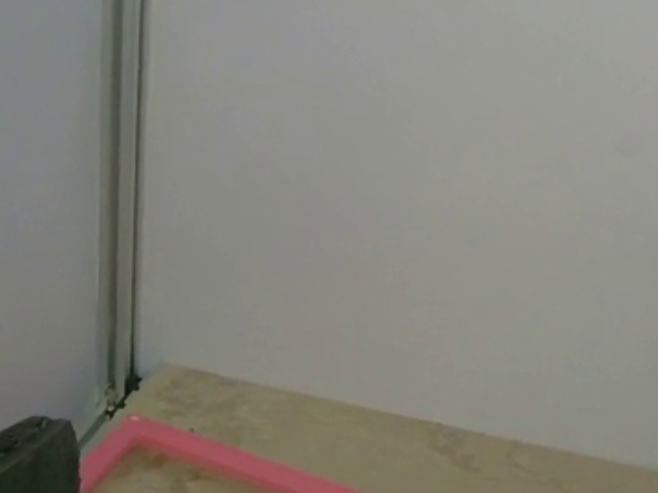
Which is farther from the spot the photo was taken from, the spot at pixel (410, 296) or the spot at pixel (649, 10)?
It would be the spot at pixel (410, 296).
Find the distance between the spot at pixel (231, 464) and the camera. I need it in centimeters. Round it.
It's 63 centimetres away.
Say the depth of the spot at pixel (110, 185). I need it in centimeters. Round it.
About 67 centimetres.
